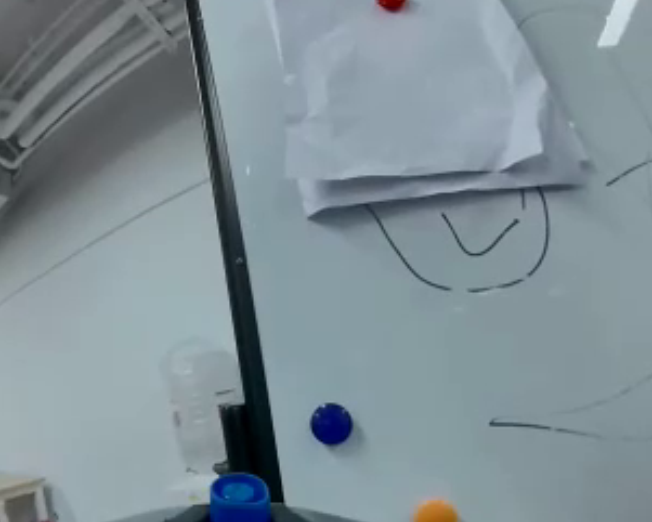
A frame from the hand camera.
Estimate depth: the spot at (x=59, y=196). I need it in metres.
1.864
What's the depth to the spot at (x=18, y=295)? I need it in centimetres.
173.8
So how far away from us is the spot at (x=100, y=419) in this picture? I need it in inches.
50.3
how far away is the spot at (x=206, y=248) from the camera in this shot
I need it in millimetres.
1423
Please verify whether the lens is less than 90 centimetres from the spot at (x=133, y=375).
No.
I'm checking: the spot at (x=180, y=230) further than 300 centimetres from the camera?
No.
